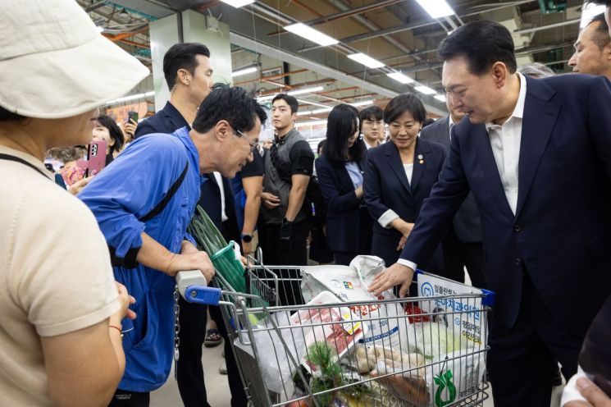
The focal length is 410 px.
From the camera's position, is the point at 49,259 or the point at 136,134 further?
the point at 136,134

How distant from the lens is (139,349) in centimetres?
130

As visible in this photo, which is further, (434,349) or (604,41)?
(604,41)

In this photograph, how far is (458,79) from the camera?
1436 millimetres

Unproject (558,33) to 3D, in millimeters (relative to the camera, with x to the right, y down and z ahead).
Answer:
(6843, -4610, 11086)

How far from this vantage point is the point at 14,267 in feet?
1.91

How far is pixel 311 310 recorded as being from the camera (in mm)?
1269

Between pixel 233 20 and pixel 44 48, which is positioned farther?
pixel 233 20

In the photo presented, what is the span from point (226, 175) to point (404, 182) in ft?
4.06

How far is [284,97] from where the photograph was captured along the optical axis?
3508mm

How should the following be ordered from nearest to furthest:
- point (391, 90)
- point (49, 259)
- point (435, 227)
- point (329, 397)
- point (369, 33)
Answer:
point (49, 259), point (329, 397), point (435, 227), point (369, 33), point (391, 90)

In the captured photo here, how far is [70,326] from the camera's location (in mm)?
596

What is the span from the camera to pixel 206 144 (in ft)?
5.23

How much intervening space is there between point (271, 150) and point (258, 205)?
67 centimetres

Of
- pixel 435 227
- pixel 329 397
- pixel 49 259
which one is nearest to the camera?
pixel 49 259

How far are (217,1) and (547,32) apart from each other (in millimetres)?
9539

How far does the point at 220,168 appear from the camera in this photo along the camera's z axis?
1651mm

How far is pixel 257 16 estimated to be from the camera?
25.3 feet

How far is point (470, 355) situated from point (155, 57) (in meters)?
6.47

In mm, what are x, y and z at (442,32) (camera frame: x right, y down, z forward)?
(3368, -4205, 10062)

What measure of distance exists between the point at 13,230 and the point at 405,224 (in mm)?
2088

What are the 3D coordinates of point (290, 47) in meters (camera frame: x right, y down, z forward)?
(-0.31, -3.26, 8.54)

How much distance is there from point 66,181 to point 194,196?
1.85 meters
